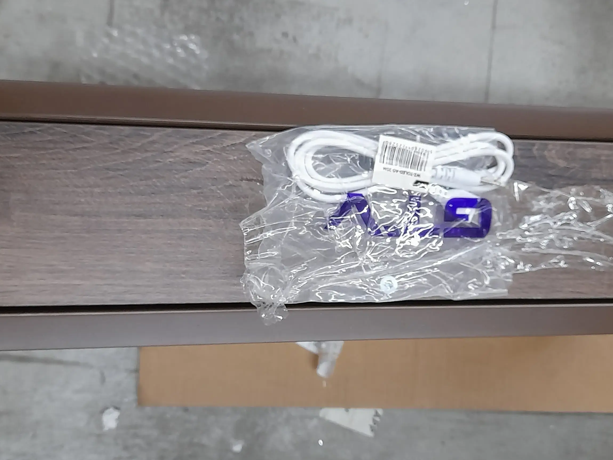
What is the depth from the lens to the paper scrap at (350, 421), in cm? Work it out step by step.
Edge pixels: (319, 416), (380, 419)
Actual size across the line of sight ≈ 6.0 cm
Apparent size = √((380 - 319)² + (419 - 416)²) = 61 px
Focal length ≈ 770 px
Depth = focal length · actual size / apparent size = 770 · 6.0 / 61 = 75.7 cm
